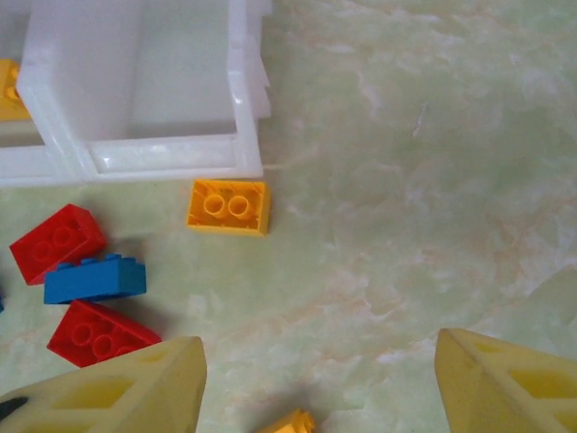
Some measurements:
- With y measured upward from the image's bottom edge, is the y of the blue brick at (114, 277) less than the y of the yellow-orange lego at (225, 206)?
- Yes
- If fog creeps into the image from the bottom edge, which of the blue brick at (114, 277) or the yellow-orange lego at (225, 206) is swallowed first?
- The blue brick
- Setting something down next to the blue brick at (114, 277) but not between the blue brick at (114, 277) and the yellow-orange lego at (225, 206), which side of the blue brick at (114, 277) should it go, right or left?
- Left
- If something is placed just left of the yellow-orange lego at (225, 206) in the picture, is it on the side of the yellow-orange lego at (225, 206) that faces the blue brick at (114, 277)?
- Yes
